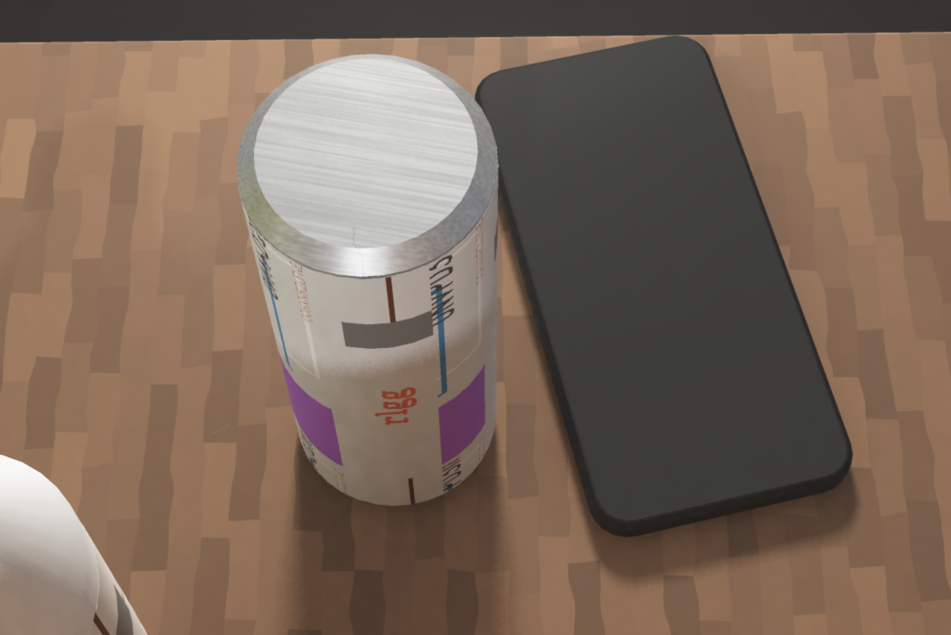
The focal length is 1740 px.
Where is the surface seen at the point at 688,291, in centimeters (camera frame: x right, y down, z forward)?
(5.8, -0.7, 47.8)

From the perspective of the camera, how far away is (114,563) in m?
0.452

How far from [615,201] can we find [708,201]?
26 mm

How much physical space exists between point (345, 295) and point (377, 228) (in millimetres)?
17

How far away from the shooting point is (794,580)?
0.448 m

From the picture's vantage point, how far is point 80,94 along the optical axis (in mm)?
518

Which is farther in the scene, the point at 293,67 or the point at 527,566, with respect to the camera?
the point at 293,67

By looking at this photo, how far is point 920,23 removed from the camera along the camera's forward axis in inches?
63.46

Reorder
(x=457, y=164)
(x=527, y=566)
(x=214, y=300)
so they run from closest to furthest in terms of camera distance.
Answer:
(x=457, y=164), (x=527, y=566), (x=214, y=300)

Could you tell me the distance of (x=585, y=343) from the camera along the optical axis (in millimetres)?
471

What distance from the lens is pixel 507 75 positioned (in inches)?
20.09

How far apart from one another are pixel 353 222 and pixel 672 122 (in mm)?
183

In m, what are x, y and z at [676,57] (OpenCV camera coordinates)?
(0.059, -0.076, 0.513)

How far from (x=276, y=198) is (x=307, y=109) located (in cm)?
2.2

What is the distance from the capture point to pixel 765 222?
1.599ft

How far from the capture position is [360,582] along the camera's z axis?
44.9 cm

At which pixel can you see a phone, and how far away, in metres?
(659, 289), 0.478 metres

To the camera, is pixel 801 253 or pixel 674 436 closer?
pixel 674 436
